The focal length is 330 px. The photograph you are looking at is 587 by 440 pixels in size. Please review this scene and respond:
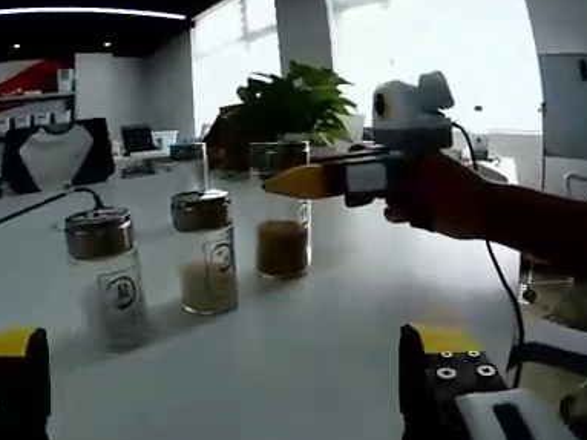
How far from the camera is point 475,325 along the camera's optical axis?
19.7 centimetres

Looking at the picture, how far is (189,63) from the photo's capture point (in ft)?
12.893

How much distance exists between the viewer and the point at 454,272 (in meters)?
0.286

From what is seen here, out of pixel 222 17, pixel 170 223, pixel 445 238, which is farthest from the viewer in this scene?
pixel 222 17

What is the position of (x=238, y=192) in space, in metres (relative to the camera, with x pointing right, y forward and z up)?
(-0.127, 0.733, 0.063)

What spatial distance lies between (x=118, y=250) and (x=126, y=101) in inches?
213.18

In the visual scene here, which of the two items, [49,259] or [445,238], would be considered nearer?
[49,259]

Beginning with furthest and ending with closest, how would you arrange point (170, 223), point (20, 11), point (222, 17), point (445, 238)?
point (222, 17), point (20, 11), point (170, 223), point (445, 238)

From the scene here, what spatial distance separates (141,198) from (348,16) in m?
2.501

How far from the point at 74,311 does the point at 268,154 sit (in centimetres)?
20.8

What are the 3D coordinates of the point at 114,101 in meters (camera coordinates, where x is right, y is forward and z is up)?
(-2.826, 4.331, 1.889)

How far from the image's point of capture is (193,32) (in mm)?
3756

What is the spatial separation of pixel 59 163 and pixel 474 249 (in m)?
1.241

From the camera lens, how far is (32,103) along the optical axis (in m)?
3.334

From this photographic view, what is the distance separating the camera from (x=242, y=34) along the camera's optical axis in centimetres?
319.1

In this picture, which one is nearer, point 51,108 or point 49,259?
point 49,259

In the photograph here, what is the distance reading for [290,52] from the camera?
2.768 m

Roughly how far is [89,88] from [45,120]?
927mm

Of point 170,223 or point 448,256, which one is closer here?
point 448,256

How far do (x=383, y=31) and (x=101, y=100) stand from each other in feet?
14.056

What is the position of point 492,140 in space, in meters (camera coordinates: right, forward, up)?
(1.331, 1.772, 0.465)

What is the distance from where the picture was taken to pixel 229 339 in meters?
0.198

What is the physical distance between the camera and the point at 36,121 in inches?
132.94
